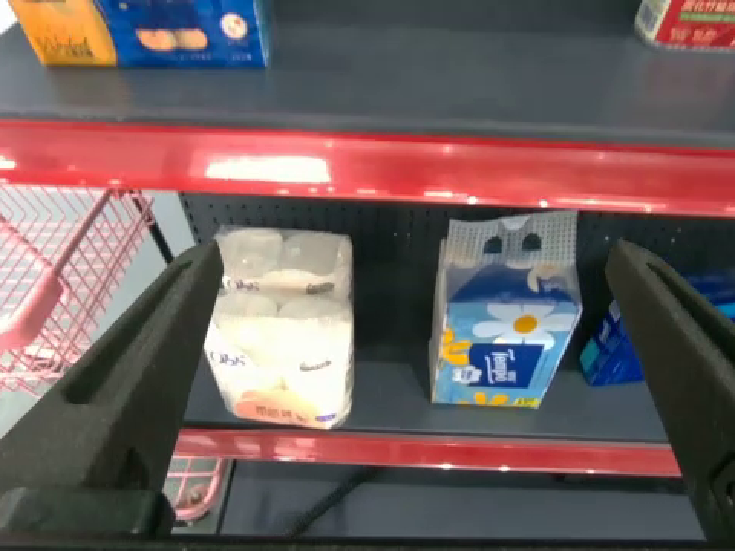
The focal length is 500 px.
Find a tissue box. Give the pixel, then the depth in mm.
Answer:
(506, 329), 513 mm

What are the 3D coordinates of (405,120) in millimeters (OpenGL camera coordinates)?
(23, 94, -306)

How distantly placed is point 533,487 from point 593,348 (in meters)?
0.45

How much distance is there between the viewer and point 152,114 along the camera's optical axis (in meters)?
0.32

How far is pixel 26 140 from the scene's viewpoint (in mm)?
319

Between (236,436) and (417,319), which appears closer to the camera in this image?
(236,436)

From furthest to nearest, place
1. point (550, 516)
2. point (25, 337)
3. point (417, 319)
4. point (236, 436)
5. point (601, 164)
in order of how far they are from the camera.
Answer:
1. point (550, 516)
2. point (417, 319)
3. point (236, 436)
4. point (25, 337)
5. point (601, 164)

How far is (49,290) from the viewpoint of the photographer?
1.681ft

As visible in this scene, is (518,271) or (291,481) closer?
(518,271)

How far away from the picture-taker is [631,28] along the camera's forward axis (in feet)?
1.32

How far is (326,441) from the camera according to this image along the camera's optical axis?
61.7 cm

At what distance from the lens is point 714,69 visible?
0.35 metres

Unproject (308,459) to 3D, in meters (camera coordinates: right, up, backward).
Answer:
(-0.072, -0.229, -0.627)

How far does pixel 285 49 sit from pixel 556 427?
20.41 inches

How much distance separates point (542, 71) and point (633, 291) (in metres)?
0.28

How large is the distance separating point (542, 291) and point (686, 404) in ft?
1.36

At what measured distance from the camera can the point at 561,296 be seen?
491 millimetres

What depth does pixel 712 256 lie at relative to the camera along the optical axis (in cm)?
74.8
